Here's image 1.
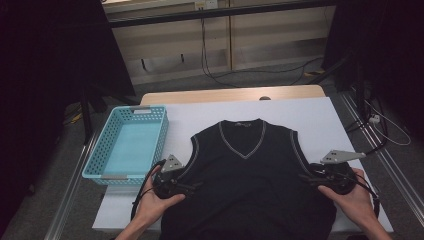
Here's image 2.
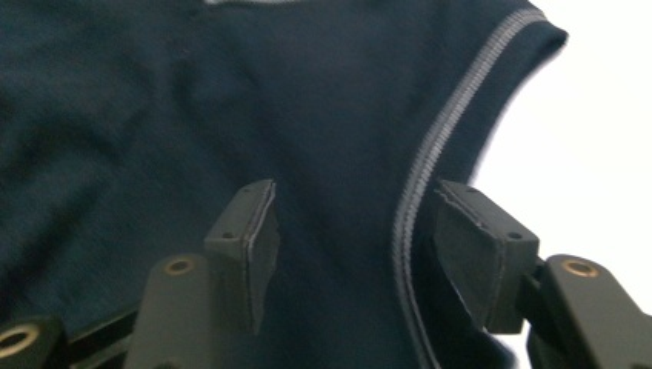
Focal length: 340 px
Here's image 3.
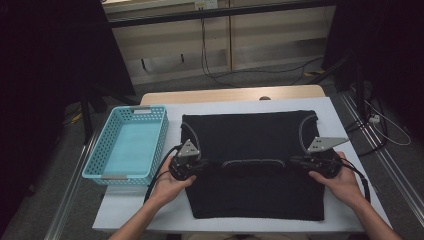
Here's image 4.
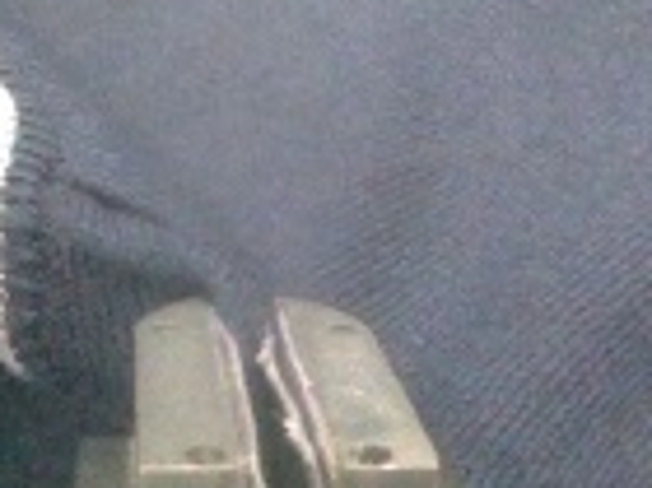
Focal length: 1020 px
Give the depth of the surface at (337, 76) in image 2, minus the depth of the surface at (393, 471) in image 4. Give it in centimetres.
10.5 centimeters

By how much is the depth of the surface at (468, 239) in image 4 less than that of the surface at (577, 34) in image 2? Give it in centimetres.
4.0 centimeters

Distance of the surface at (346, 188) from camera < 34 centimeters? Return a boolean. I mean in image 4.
True

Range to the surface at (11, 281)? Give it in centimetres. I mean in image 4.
Roughly 11.5 centimeters

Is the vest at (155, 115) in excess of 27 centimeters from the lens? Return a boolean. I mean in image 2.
False

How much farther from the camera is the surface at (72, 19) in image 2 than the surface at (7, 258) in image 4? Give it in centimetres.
8.8 centimeters

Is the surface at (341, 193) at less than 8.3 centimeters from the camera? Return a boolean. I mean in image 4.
False

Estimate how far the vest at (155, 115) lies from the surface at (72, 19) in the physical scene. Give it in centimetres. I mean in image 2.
Roughly 9.8 centimeters

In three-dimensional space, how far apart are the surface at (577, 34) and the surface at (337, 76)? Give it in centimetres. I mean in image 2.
Roughly 15.7 centimeters

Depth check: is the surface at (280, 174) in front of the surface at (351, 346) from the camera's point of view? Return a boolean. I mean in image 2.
False

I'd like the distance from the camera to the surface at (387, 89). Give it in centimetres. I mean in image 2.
Roughly 17.8 centimeters

